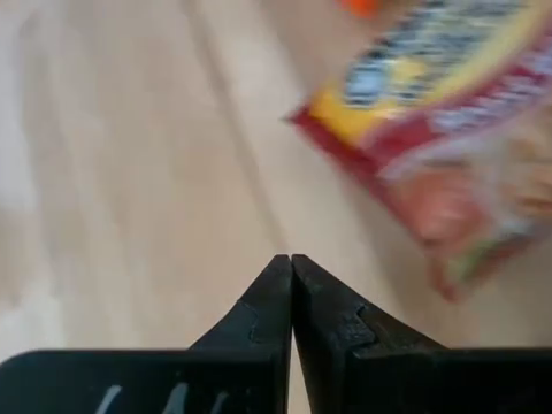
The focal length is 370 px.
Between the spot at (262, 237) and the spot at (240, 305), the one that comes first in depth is the spot at (240, 305).
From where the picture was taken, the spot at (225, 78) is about 0.239 m away.
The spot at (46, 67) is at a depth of 0.320 m.
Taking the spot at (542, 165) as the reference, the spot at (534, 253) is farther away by 0.029 m.
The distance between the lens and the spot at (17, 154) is 0.323 m.
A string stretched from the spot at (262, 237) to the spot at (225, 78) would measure 0.106 m.
